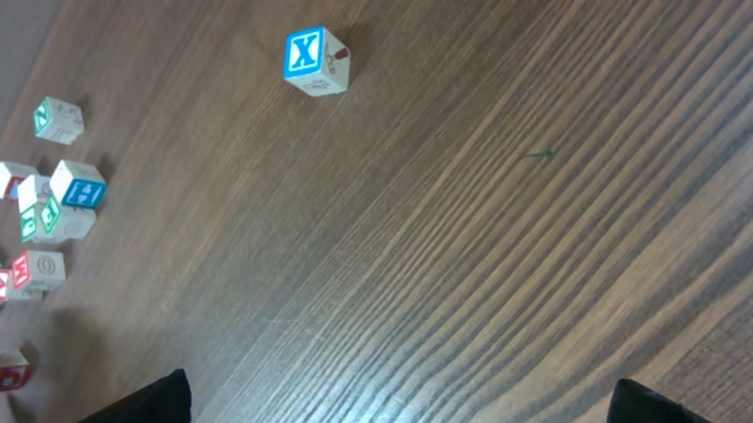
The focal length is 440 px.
range to the blue-marked cube at (315, 51): 26.2 centimeters
the blue-marked cube at (315, 51) width, estimated: 4.1 centimeters
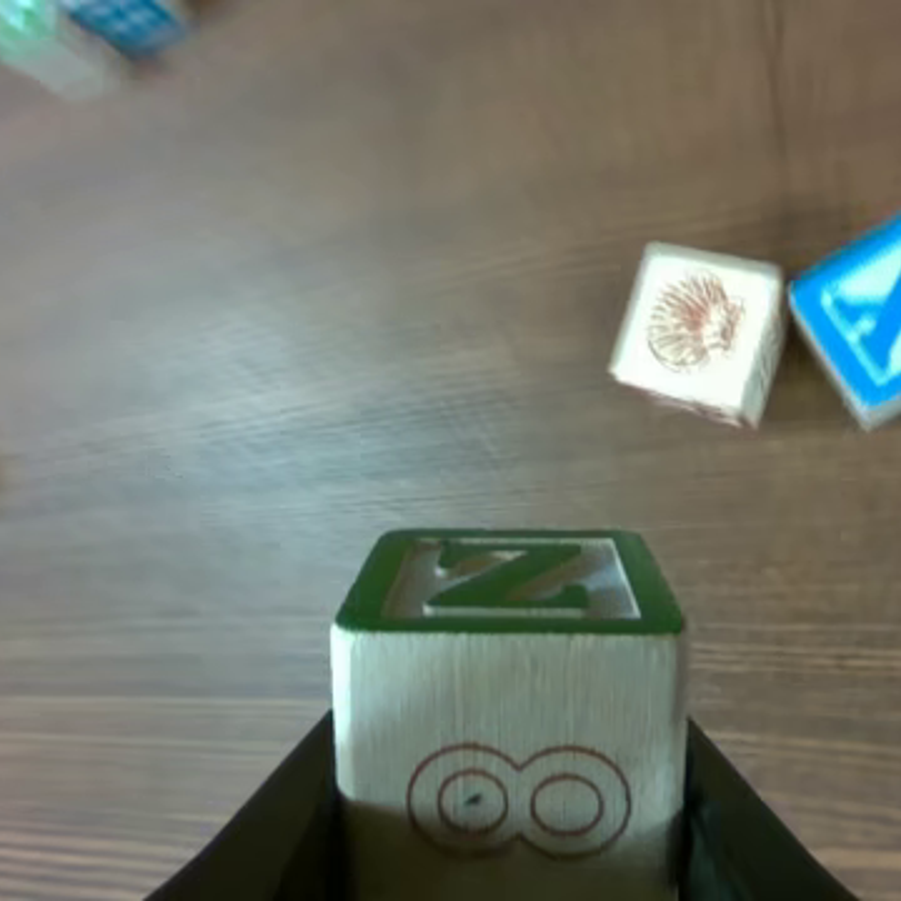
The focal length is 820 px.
range to the blue cube at (897, 309): 16.0 centimeters
the red-brown shell drawing at (697, 321) width, estimated: 2.0 centimeters
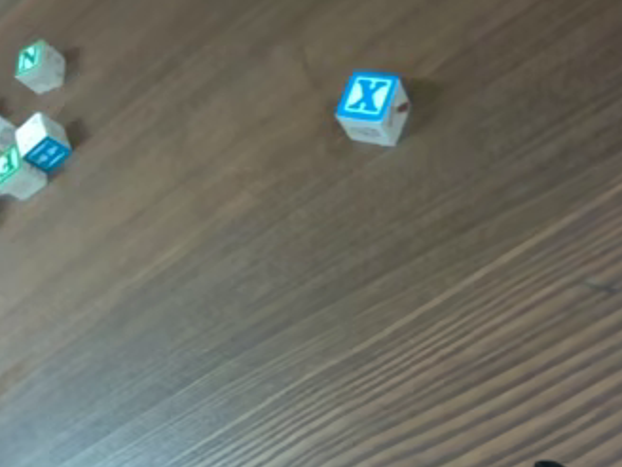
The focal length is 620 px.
range to the blue-marked cube at (372, 111): 34.5 centimeters
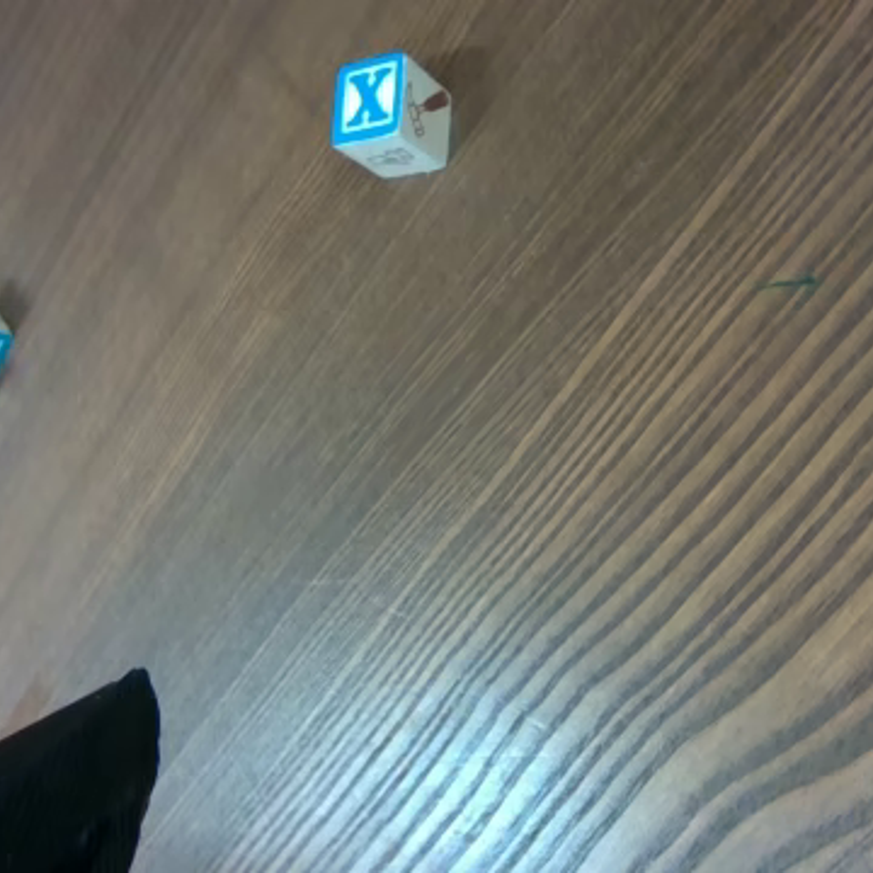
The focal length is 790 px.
range to the blue-marked cube at (389, 100): 26.4 centimeters
